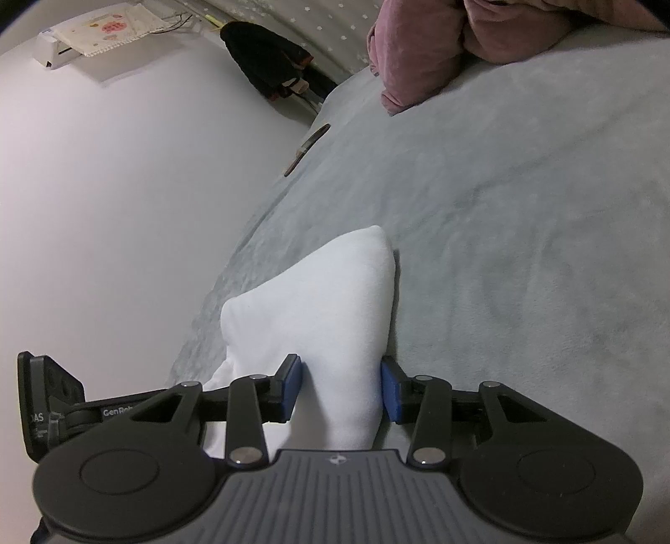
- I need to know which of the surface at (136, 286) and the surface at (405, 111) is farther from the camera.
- The surface at (136, 286)
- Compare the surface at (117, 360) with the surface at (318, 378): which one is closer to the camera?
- The surface at (318, 378)
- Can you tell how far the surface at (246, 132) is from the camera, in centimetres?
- Around 177.7 centimeters
